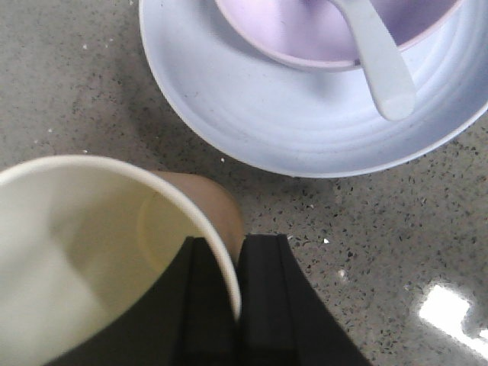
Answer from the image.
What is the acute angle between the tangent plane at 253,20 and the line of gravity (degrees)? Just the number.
24
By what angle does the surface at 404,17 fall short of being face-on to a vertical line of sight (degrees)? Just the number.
54
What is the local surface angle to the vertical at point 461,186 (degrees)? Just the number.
90
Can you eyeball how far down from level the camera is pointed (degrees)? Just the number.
79
